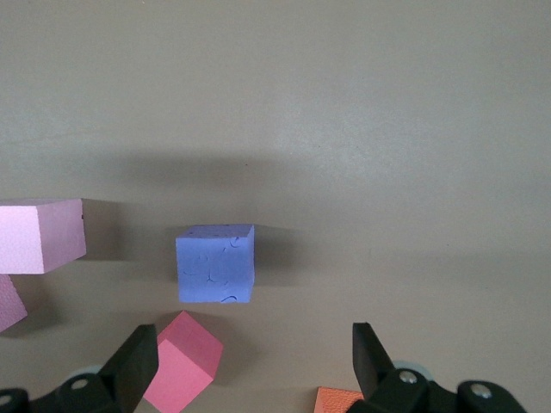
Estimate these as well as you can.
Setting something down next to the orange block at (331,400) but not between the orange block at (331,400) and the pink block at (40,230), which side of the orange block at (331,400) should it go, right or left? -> right
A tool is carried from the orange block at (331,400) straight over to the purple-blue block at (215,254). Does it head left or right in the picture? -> left
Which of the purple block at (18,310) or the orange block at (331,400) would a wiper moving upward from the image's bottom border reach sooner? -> the orange block
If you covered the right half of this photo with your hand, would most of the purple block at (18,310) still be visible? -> yes
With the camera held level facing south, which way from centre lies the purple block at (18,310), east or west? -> east
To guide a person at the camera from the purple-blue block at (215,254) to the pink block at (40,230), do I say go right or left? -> left
